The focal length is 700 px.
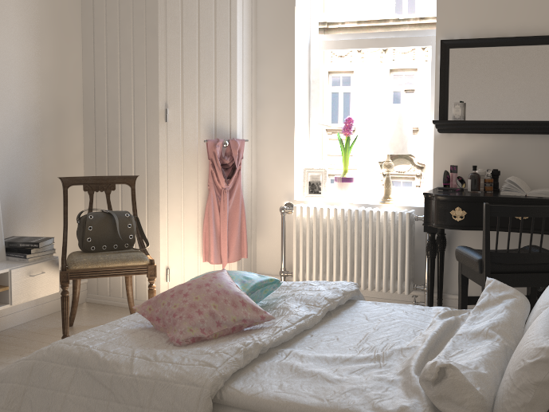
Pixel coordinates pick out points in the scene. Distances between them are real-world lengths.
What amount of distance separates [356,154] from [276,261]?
926 millimetres

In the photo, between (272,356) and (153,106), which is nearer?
(272,356)

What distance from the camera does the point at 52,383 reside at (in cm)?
221

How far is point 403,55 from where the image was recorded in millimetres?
4635

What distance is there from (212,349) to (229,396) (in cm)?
22

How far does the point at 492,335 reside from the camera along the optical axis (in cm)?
224

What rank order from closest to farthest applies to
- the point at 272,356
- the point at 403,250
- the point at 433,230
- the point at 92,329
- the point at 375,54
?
the point at 272,356 < the point at 92,329 < the point at 433,230 < the point at 403,250 < the point at 375,54

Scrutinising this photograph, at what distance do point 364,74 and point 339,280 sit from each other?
1.40 m

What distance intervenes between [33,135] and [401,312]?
2.64m

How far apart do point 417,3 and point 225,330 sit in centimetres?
303

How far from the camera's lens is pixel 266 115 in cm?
484

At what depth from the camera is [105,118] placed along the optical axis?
182 inches

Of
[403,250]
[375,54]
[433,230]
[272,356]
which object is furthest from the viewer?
[375,54]

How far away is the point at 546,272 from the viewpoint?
11.0 feet

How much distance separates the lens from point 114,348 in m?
2.26

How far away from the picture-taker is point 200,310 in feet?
7.75

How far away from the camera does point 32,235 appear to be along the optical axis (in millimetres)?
4362

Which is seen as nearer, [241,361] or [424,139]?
[241,361]

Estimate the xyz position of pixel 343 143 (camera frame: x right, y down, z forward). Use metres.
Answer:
(0.46, -0.42, 4.66)

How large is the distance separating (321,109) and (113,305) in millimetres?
1949

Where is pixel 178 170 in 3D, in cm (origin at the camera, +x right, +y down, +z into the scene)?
(-61, -23, 453)

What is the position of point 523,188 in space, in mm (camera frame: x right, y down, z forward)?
(1395, -99, 3922)
